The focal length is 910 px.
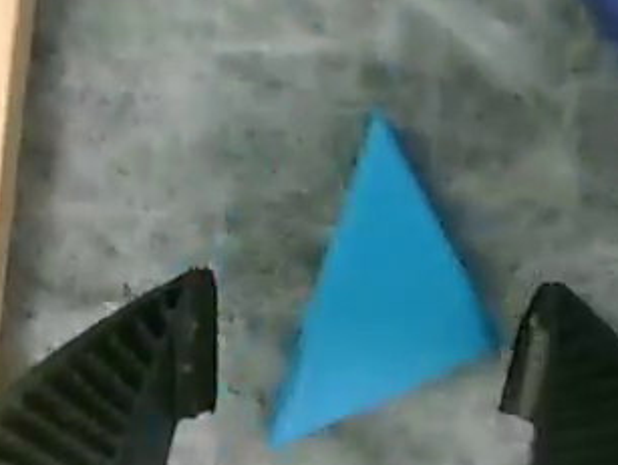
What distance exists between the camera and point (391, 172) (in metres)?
0.114

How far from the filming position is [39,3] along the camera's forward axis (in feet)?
0.367

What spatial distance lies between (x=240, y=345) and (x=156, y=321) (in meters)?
0.018

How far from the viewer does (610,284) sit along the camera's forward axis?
5.01 inches

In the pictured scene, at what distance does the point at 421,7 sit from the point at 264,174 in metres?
0.030

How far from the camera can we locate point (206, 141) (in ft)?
0.391

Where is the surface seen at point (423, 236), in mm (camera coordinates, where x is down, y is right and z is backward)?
(0, 15, -116)

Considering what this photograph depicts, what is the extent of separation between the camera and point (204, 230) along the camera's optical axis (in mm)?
124

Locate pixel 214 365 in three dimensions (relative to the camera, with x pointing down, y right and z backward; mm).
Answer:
(18, -13, -122)

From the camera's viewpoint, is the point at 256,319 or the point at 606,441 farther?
the point at 256,319

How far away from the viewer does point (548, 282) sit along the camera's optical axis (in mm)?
125

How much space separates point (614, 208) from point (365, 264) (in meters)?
0.035

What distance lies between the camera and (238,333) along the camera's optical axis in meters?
0.130

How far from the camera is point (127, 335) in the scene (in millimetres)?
112

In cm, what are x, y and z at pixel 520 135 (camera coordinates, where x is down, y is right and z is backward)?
(-1.3, 2.7, -11.8)

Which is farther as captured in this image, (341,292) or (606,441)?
(341,292)

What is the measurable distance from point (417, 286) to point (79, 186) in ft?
0.154

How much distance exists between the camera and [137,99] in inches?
4.60

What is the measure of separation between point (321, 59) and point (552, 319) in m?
0.043

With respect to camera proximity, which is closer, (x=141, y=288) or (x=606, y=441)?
(x=606, y=441)

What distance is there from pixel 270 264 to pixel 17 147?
0.122 ft
